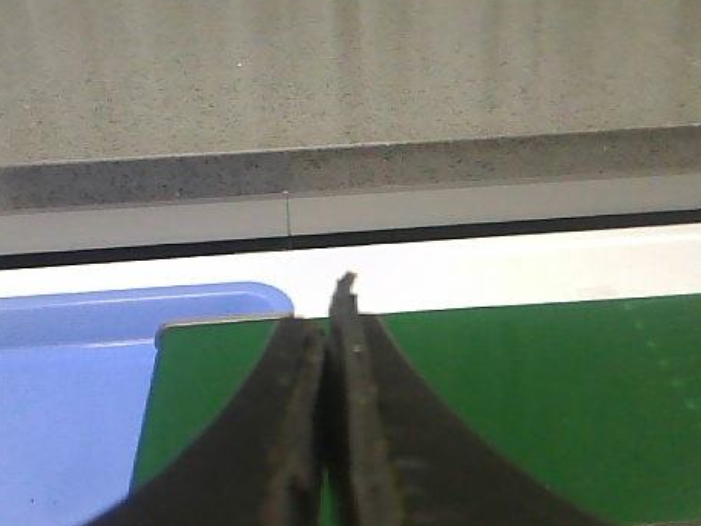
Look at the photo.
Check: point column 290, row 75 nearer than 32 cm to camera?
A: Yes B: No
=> B
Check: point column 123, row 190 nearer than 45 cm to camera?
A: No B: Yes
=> A
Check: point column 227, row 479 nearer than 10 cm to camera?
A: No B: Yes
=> B
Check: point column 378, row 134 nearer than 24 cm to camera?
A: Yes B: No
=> B
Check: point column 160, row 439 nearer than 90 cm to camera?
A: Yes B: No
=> A
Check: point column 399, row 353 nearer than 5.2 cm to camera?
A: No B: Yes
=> A
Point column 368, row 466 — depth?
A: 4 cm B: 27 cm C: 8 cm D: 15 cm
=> C
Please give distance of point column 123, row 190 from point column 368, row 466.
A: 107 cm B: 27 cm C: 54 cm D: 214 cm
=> C
